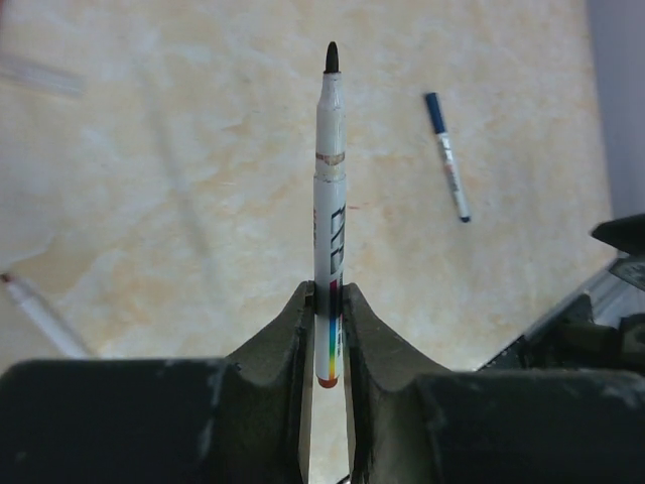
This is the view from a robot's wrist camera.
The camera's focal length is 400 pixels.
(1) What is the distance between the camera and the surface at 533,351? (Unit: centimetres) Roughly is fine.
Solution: Roughly 51 cm.
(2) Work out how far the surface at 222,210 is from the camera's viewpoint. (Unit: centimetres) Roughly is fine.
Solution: Roughly 28 cm.
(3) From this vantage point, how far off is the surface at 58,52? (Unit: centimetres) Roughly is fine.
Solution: Roughly 22 cm.
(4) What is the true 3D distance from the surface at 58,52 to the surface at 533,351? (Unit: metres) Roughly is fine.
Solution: Roughly 0.57 m.
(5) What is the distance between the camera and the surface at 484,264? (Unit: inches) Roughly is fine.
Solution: Roughly 18 in.
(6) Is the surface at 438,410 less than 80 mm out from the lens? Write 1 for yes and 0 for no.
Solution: 1
